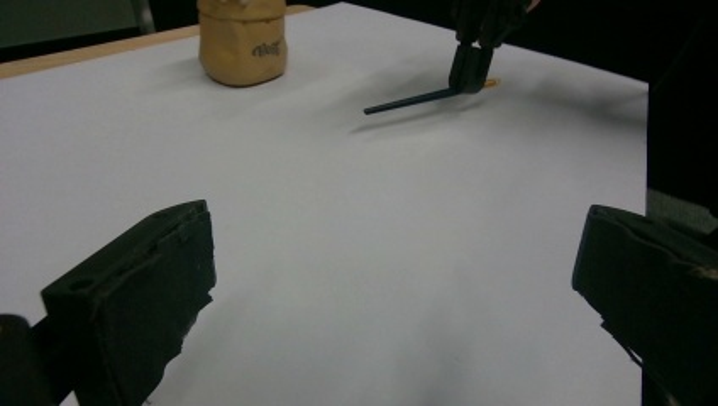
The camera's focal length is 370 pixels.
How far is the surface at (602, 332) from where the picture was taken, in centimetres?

18.3

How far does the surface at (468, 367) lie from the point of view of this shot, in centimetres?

16.2

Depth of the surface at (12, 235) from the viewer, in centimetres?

19.1

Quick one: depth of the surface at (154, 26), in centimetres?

160.0

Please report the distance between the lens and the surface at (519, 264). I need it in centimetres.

21.3

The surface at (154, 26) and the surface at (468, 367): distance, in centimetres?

191.9

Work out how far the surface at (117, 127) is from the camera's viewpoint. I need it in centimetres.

28.1

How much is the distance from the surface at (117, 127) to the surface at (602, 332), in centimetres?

34.5

